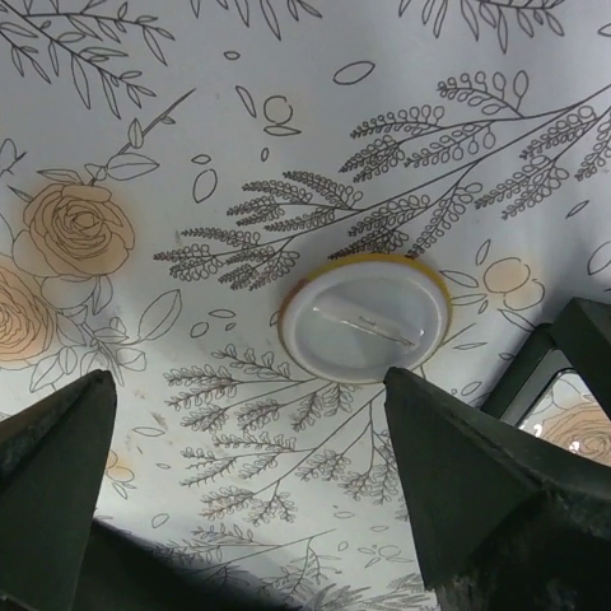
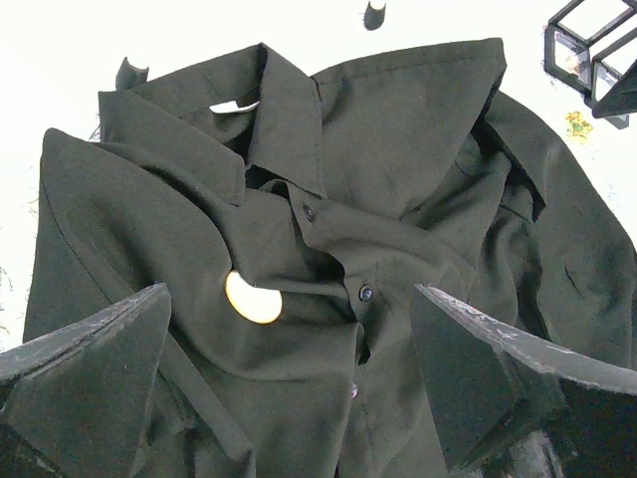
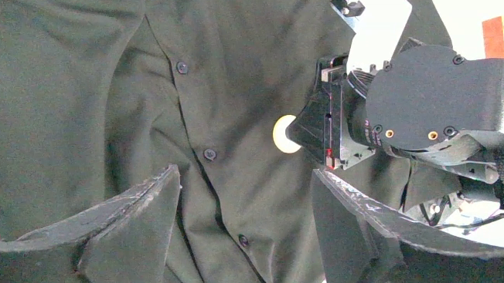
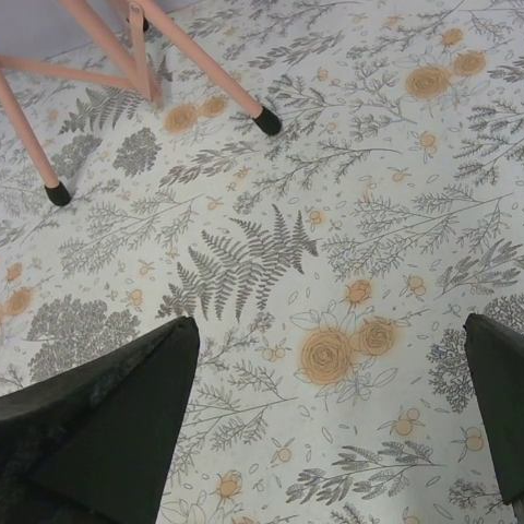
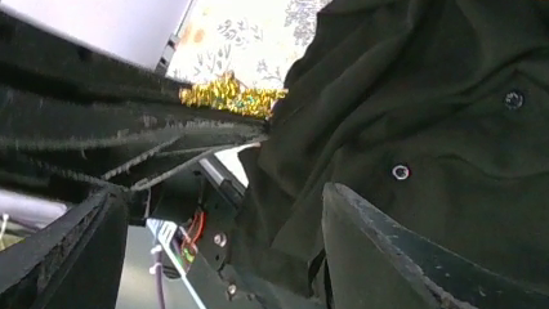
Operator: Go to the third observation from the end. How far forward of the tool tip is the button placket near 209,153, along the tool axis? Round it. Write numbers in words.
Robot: twelve centimetres
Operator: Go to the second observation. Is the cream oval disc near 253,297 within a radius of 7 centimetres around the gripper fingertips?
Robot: nope
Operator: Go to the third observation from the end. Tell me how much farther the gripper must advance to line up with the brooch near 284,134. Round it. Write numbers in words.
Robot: sixteen centimetres
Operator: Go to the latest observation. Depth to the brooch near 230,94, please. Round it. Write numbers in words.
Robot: twenty-four centimetres
